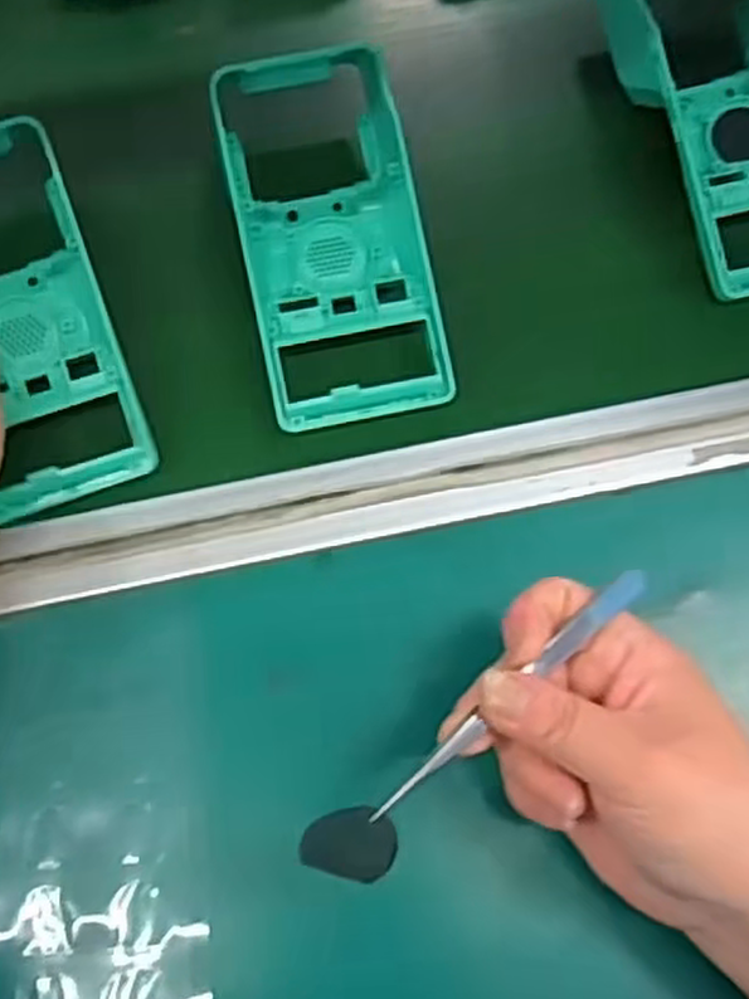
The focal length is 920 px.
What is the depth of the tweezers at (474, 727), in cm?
30.3
